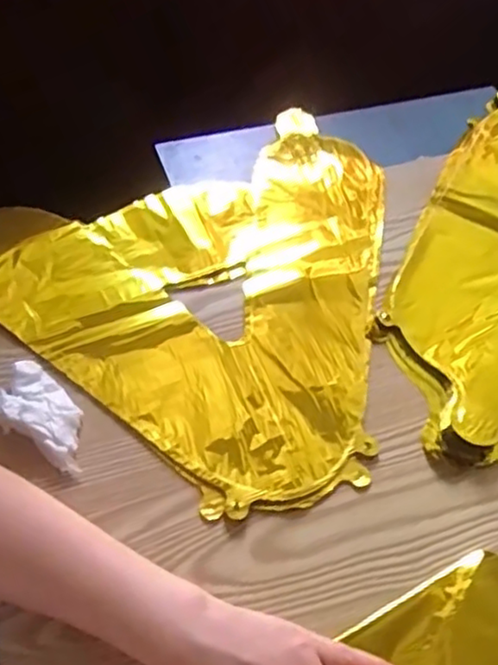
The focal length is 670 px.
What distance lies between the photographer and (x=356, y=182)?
641mm

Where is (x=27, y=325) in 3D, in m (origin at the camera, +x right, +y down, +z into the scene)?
(-0.173, -0.006, 0.514)

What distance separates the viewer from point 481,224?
0.637m

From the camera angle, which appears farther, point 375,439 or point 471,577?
point 375,439

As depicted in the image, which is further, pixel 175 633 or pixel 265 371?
pixel 265 371

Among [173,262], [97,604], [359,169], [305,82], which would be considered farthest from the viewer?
[305,82]

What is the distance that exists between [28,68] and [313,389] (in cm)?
77.5

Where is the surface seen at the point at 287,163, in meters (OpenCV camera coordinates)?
(0.038, -0.166, 0.657)

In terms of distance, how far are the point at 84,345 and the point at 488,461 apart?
0.313 m

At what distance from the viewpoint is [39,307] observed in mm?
522

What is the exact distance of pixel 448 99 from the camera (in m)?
0.775

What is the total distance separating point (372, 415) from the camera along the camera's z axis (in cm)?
51.2

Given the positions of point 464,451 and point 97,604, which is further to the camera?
point 464,451

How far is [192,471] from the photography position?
0.471 meters

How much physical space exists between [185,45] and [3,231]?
650 mm

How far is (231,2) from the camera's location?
1.025 metres

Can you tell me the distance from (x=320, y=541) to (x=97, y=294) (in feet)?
0.820

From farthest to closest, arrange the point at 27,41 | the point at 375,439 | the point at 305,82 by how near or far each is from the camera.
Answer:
the point at 305,82 → the point at 27,41 → the point at 375,439

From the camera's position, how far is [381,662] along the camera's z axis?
414 millimetres

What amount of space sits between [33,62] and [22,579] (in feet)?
2.837

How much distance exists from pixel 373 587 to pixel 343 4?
937 millimetres

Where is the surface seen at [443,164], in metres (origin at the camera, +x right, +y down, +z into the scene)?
(0.192, -0.167, 0.674)

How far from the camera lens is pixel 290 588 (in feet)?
1.442
